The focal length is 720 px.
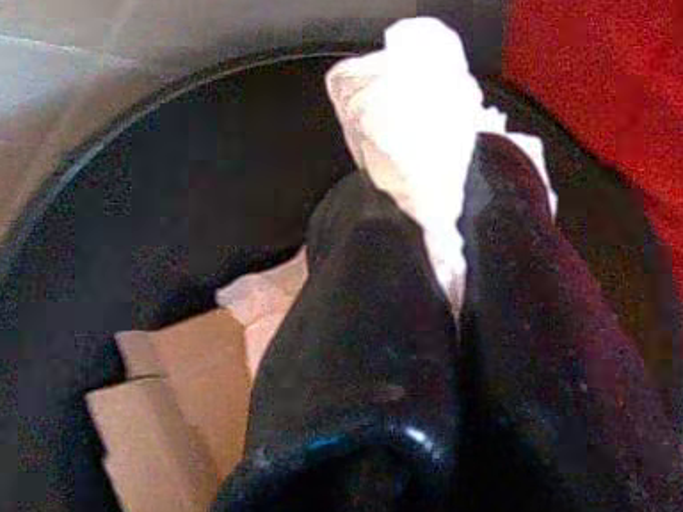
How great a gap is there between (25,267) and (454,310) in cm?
32.7

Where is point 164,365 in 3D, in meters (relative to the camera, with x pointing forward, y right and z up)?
(0.434, -0.103, -0.064)

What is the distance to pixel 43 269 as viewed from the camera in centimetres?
36.1

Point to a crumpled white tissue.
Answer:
(413, 116)

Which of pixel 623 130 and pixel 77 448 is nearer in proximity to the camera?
pixel 623 130

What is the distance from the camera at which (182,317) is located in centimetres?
44.0

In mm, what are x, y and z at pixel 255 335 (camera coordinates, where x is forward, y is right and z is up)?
(441, -52, -48)

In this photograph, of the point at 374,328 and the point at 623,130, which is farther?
the point at 623,130

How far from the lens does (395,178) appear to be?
0.237 feet

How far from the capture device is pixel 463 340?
6.2 cm

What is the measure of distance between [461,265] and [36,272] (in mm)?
331

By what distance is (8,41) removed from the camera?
1.124 ft

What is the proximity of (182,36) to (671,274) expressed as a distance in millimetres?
253

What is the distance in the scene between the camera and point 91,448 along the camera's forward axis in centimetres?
39.6

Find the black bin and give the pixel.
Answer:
(79, 329)

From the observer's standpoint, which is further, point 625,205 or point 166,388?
point 166,388

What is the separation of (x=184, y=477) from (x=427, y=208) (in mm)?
375

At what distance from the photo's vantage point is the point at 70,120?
1.348ft

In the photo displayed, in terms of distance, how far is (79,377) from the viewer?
1.305ft
